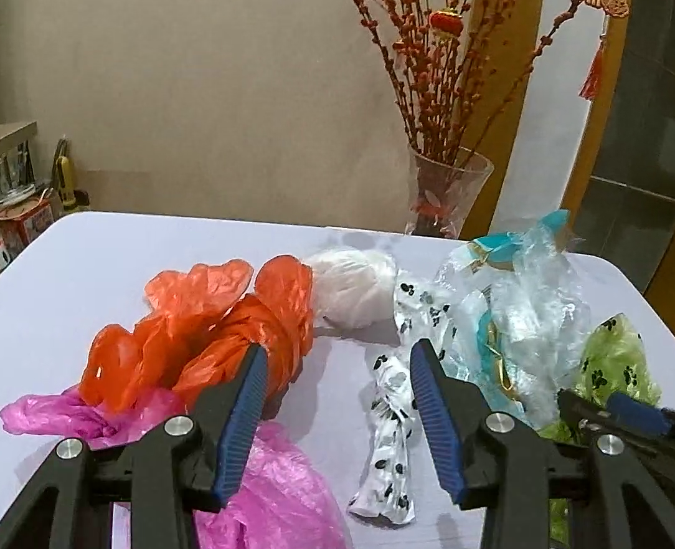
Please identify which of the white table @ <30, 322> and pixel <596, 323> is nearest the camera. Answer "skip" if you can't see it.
The white table @ <30, 322>.
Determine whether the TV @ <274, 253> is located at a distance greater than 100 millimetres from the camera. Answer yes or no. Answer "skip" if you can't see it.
skip
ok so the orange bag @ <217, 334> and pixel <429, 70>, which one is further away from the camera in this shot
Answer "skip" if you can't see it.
Pixel <429, 70>.
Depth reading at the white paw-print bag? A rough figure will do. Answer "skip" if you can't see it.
188 millimetres.
